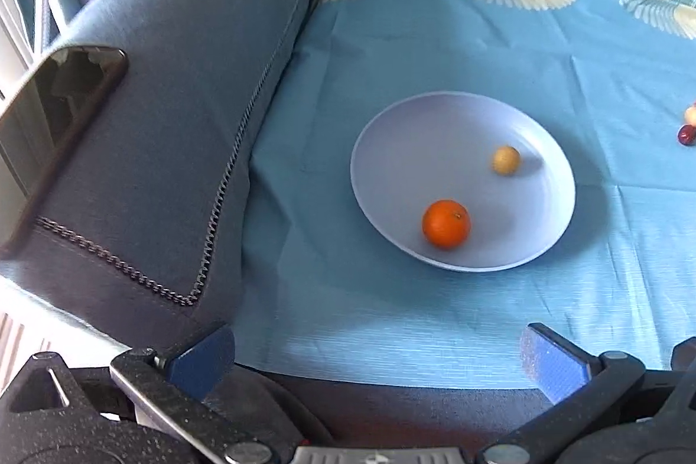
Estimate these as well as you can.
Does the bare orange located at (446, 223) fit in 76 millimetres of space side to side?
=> Yes
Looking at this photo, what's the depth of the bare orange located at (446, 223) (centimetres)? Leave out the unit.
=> 33.5
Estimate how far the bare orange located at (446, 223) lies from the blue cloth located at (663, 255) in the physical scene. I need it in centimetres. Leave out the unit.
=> 21.6
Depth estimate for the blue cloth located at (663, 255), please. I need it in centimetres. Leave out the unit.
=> 34.8
